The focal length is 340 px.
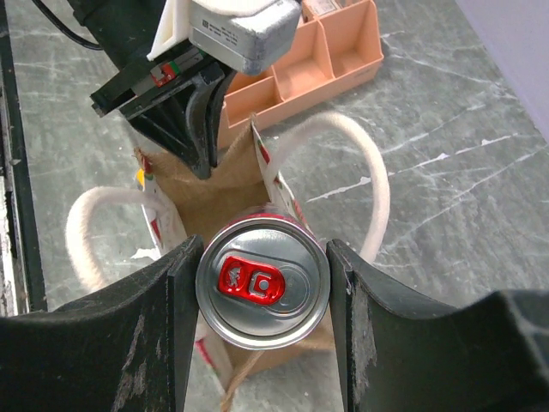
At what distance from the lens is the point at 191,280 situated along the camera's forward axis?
0.386 ft

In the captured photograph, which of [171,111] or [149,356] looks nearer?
[149,356]

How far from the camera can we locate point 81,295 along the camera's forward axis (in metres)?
0.390

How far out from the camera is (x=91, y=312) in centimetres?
6.6

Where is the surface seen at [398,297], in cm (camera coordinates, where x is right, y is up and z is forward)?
(2.9, -2.3, 8.2)

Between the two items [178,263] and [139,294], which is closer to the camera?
[139,294]

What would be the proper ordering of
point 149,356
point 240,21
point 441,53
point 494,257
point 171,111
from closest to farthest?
point 149,356, point 240,21, point 171,111, point 494,257, point 441,53

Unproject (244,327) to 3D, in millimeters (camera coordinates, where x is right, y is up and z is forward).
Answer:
(-14, -47, 127)

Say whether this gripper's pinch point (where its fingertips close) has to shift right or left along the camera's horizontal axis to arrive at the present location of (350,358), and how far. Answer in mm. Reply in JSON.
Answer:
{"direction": "right", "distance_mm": 24}

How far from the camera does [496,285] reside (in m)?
0.422

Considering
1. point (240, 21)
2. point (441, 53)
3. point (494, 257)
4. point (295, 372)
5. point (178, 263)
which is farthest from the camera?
point (441, 53)

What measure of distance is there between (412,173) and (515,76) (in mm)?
240

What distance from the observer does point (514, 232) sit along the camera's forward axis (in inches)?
17.55

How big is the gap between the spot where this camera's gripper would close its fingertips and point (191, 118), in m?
0.127

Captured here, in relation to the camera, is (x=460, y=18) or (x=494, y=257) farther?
(x=460, y=18)

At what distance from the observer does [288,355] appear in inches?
14.90

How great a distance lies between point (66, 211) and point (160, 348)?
0.409m

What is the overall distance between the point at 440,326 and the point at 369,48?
1.691ft

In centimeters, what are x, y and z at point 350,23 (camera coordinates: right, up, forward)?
(9.6, 24.9, 46.3)

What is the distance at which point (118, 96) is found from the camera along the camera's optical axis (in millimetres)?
220

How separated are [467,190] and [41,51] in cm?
64.5

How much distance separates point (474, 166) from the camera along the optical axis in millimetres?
473

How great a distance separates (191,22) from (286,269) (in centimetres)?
12.8

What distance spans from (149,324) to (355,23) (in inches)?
19.66

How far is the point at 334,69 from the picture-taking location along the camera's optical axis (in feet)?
1.659

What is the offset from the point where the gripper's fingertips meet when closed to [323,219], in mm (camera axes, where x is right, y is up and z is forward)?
(58, -3, 287)

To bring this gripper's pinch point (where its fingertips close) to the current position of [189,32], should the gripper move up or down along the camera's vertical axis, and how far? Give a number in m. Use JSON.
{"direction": "up", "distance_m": 0.104}
